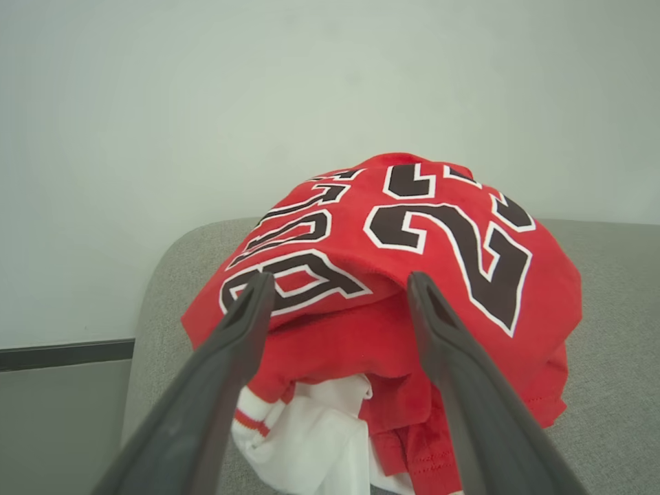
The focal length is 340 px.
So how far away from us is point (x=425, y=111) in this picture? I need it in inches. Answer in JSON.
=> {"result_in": 18.1}
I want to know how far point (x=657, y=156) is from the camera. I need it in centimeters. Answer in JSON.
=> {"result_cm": 53.6}
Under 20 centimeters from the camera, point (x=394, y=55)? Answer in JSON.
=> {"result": false}
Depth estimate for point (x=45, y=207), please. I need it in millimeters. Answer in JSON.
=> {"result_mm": 449}
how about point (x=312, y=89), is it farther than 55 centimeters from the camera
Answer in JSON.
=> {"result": false}
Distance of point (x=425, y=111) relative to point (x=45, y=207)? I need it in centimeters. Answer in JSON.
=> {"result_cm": 50.7}
